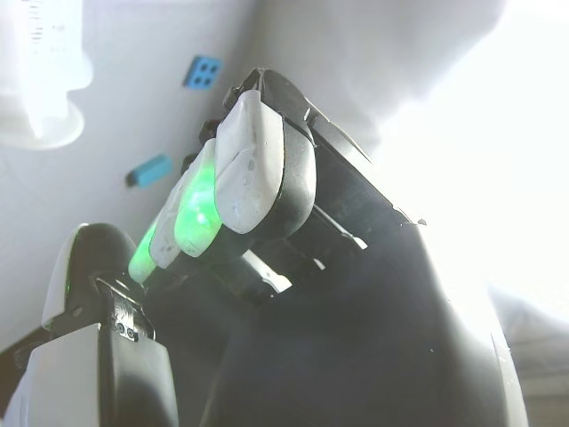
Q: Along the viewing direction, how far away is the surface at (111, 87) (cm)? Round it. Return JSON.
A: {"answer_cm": 29}
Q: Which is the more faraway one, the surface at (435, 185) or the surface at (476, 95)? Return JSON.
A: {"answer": "surface at (435, 185)"}
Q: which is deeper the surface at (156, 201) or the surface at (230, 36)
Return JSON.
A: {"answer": "surface at (156, 201)"}
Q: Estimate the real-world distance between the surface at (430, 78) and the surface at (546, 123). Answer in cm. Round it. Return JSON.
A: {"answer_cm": 17}
